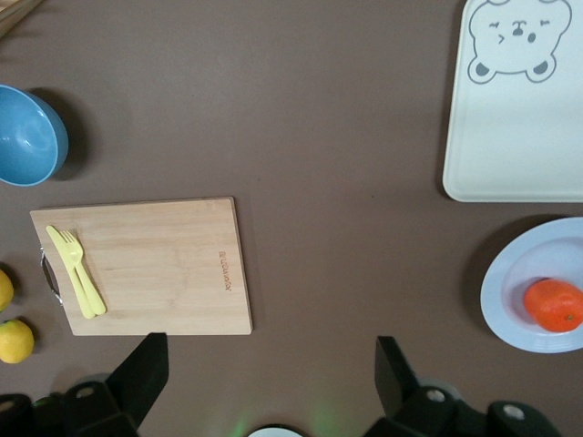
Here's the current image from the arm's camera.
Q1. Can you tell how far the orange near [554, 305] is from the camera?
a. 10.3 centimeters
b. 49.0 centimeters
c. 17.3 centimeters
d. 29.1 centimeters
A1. b

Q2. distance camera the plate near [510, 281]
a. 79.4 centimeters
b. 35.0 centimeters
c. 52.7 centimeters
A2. c

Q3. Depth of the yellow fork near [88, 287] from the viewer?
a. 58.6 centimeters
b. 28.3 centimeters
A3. a

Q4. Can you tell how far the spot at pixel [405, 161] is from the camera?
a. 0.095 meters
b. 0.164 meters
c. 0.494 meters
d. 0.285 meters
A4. c

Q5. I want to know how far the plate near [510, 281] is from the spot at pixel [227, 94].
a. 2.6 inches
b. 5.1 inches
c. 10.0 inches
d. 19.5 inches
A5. d

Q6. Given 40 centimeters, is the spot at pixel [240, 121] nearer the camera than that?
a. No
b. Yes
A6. a

